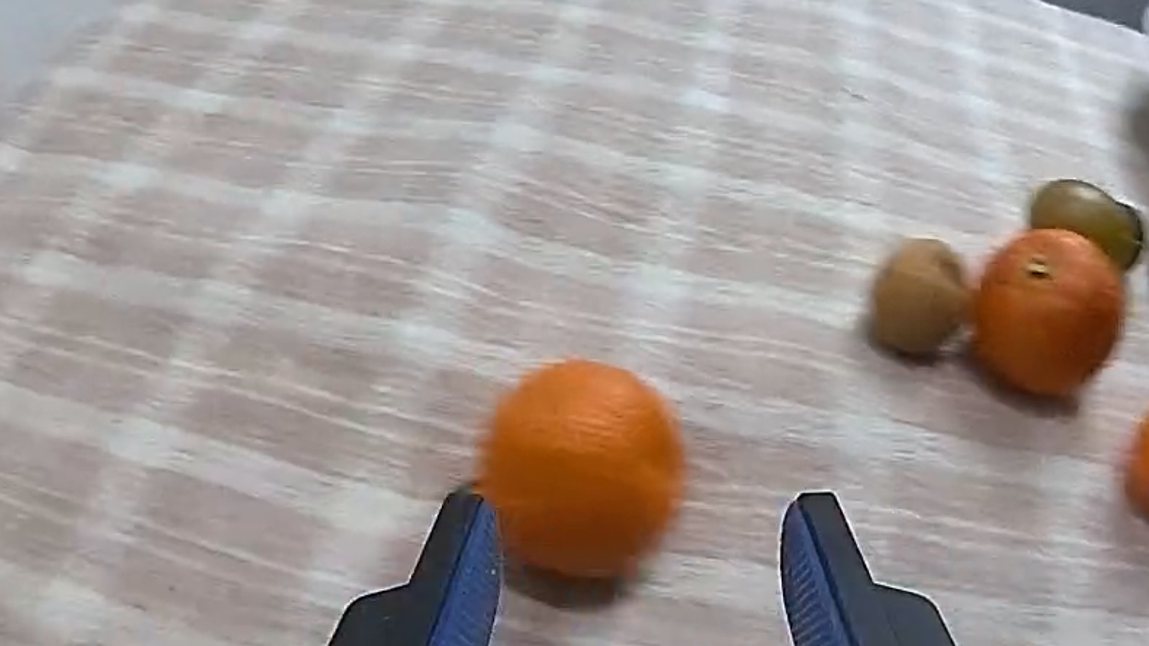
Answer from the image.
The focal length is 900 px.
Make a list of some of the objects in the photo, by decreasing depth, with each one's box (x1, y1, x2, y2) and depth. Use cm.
- green round fruit: [1029, 179, 1146, 271]; 21.3 cm
- brown round fruit: [869, 238, 971, 357]; 19.8 cm
- orange fruit: [971, 229, 1126, 397]; 18.6 cm
- orange fruit: [475, 360, 684, 580]; 14.1 cm

